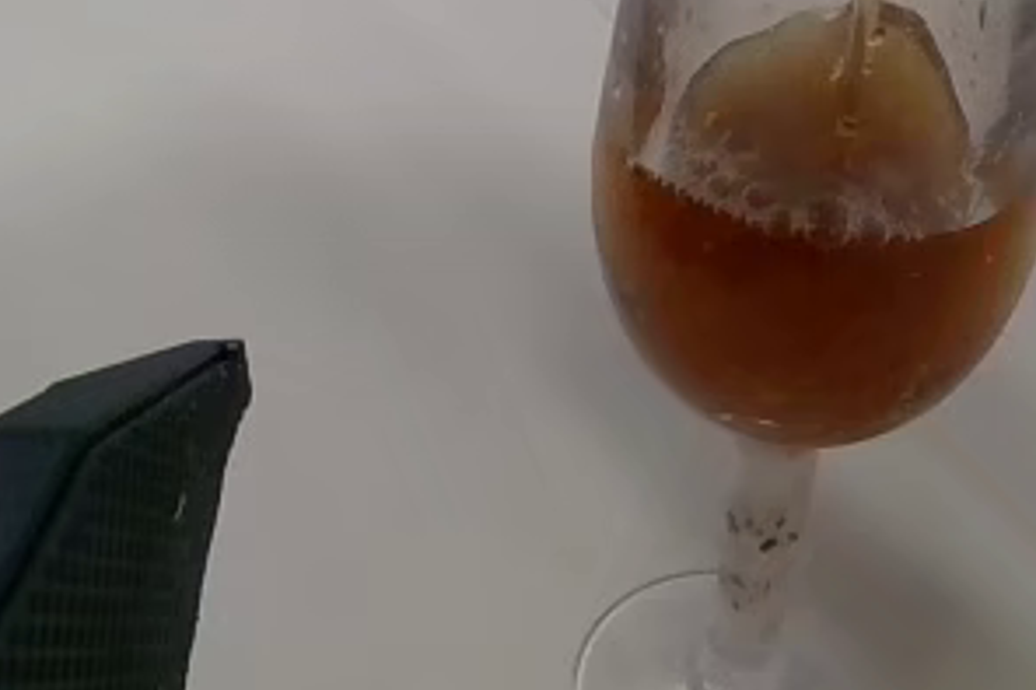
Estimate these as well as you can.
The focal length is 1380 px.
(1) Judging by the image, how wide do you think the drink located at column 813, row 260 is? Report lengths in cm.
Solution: 6.0 centimetres
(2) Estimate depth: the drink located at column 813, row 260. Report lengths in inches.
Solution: Roughly 7.7 inches.
